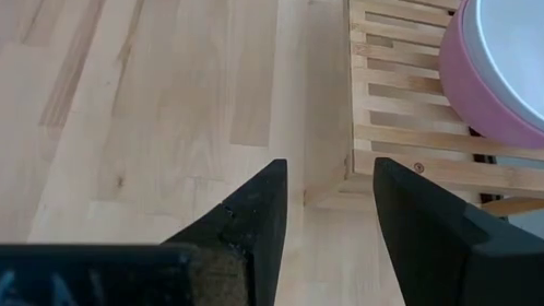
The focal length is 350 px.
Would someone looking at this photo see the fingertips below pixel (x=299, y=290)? No.
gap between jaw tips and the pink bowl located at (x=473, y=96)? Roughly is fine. Close to 19 centimetres.
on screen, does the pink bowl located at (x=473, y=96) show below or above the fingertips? In the photo, the pink bowl located at (x=473, y=96) is above the fingertips.
